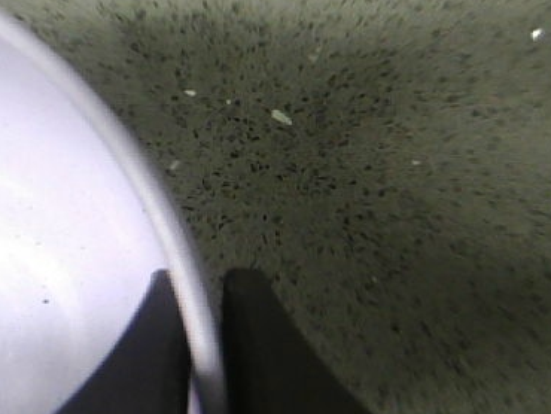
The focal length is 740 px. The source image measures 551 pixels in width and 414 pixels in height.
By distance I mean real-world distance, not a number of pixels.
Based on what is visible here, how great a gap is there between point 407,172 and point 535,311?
0.185 ft

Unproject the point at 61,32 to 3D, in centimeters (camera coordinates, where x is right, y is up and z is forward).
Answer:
(-7.2, 5.9, 23.9)

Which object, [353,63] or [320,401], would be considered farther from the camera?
[353,63]

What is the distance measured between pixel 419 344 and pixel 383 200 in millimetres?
45

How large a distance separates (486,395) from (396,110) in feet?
0.298

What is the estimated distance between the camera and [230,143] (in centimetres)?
23.9

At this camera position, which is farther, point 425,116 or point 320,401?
point 425,116

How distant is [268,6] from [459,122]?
0.240ft

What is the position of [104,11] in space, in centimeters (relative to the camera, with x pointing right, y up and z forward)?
(-5.7, 6.6, 24.0)

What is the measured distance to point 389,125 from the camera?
242 mm

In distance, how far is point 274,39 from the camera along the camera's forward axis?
0.797 ft

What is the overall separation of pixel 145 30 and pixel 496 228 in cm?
13.0

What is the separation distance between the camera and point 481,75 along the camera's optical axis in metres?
0.245

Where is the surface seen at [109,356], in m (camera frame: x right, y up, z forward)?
(-0.020, -0.018, 0.089)

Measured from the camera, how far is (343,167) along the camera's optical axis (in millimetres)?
240

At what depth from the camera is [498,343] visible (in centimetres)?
23.7

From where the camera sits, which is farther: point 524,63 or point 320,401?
point 524,63

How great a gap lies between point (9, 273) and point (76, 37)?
111mm

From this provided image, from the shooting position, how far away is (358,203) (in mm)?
239

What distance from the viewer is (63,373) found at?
15.5 cm

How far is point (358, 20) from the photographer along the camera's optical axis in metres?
0.245
